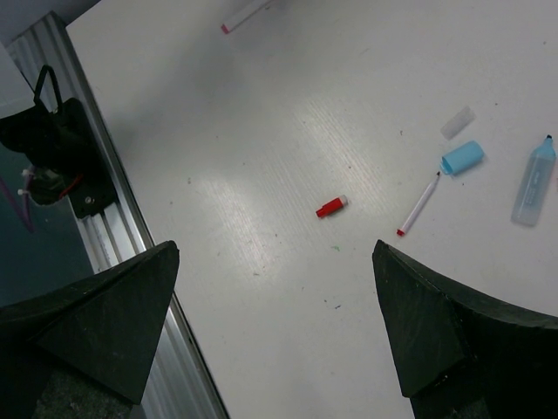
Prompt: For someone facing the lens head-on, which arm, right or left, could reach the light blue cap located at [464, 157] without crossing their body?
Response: Left.

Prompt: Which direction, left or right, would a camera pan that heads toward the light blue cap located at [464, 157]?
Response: Right.

